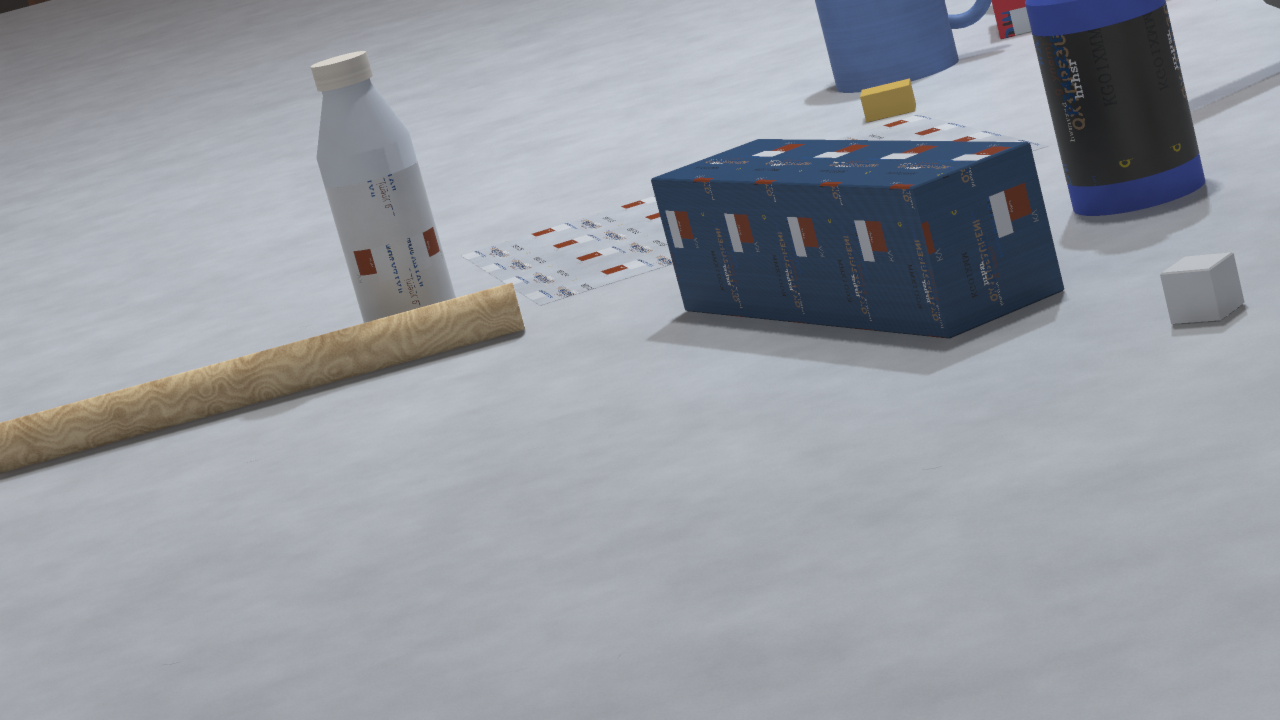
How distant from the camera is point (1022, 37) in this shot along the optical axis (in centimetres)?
207.4

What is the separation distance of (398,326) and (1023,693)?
2.323 ft

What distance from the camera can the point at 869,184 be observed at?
135.2cm

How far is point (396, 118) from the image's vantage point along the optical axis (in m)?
1.60

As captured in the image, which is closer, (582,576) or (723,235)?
(582,576)

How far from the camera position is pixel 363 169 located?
1.59 meters

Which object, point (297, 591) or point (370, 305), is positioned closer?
point (297, 591)

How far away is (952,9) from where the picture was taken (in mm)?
2283

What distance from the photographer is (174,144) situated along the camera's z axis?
271.4 cm

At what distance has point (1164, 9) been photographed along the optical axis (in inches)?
58.24

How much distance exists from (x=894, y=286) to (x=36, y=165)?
1.62m

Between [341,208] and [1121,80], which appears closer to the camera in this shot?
[1121,80]

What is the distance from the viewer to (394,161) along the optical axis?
159.3cm

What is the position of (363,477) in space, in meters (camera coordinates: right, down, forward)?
(-0.123, 0.052, 1.370)

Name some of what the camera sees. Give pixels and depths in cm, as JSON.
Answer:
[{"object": "cube", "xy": [1202, 288], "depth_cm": 124.9}, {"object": "bottle", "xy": [376, 194], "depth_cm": 159.1}]

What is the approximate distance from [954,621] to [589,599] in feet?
0.56

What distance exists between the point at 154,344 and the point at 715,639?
84.9cm

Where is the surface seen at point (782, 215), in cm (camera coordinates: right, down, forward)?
(6.6, -6.7, 141.8)
